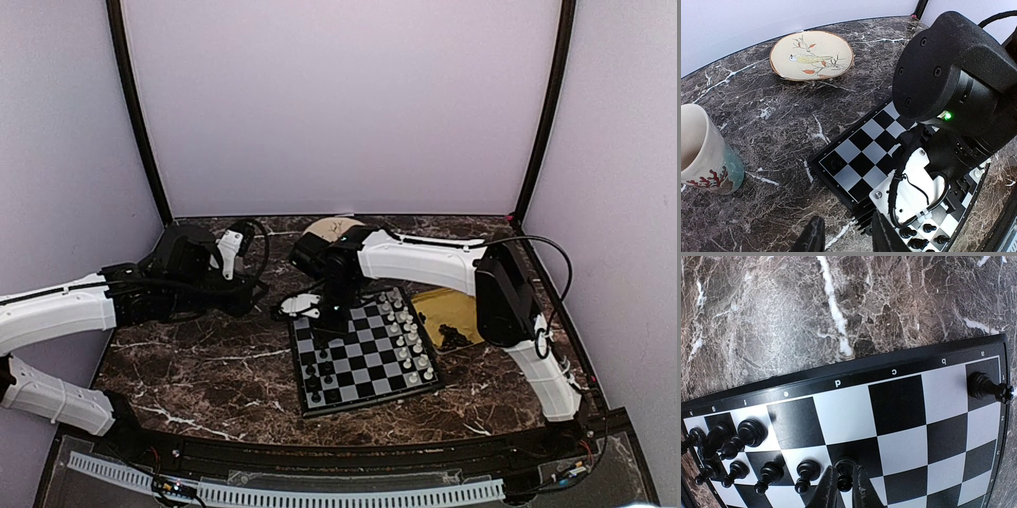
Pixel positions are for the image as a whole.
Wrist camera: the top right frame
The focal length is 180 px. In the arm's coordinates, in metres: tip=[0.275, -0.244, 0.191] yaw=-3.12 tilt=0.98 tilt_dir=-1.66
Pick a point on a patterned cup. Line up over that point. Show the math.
Patterned cup: at (705, 152)
Going straight down, the gripper lands at: (829, 224)
Offset right in the picture: about -0.139 m
Offset up in the picture: about 0.053 m
Picture right, in the arm's axes = (cos(yaw), sin(yaw)) = (cos(-3.12), sin(-3.12)) = (-1.000, -0.022)
Picture up, in the arm's axes = (-sin(yaw), cos(yaw)) = (0.022, -1.000)
Move = offset right * picture right + offset up * picture up = -0.139 * (-1.000, -0.022) + 0.053 * (0.022, -1.000) = (0.140, -0.050) m
Target = tip + move = (0.275, -0.244) + (0.140, -0.050) = (0.415, -0.294) m
Length of the move = sqrt(0.140^2 + (-0.050)^2) = 0.149 m
Lined up before moving (within 0.02 m)? 0.149 >= 0.02, so no
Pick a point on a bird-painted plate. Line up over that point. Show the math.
Bird-painted plate: at (811, 55)
Going straight down, the gripper lands at: (829, 224)
Offset right in the picture: about -0.057 m
Offset up in the picture: about 0.360 m
Picture right, in the arm's axes = (cos(yaw), sin(yaw)) = (cos(-3.12), sin(-3.12)) = (-1.000, -0.022)
Picture up, in the arm's axes = (-sin(yaw), cos(yaw)) = (0.022, -1.000)
Move = offset right * picture right + offset up * picture up = -0.057 * (-1.000, -0.022) + 0.360 * (0.022, -1.000) = (0.065, -0.359) m
Target = tip + move = (0.275, -0.244) + (0.065, -0.359) = (0.340, -0.603) m
Length of the move = sqrt(0.065^2 + (-0.359)^2) = 0.365 m
Lined up before moving (within 0.02 m)? 0.365 >= 0.02, so no
